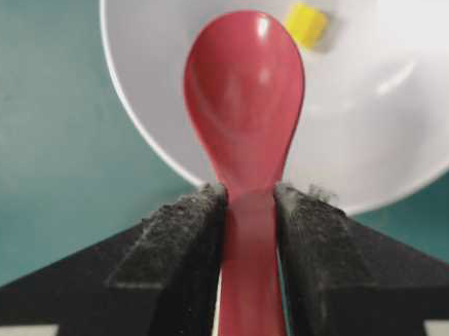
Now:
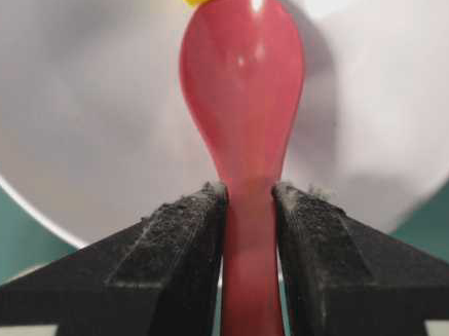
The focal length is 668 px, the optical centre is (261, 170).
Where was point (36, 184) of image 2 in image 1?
[167, 127]
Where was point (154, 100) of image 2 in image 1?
hidden
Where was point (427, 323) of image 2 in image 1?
on the gripper
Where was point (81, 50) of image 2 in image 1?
hidden
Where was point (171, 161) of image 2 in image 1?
hidden
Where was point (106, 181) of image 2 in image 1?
hidden
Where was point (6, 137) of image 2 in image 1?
[149, 91]
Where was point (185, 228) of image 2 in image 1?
on the gripper
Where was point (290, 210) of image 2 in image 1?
on the gripper
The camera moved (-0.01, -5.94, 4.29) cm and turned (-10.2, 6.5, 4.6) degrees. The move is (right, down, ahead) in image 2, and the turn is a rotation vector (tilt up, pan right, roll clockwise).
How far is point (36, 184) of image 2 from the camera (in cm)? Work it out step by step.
In image 1: (167, 127)
Lens distortion: small
Without the rotation = (167, 127) rotated by (10.2, -6.5, -4.6) degrees = (76, 14)
Parallax in y = 14 - 184 = -170 px
Pixels from centre = 14 - 170 = -156 px
Depth = (focal length * move down - pixels from centre * move ahead) / parallax = (668 * (-5.94) - (-156) * 4.29) / (-170) = (-3967.92 - (-669.24)) / (-170) = -3298.68 / (-170) = 19.4 cm
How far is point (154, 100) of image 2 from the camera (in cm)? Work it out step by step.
In image 1: hidden, so can't triangulate
Depth: about 22.5 cm
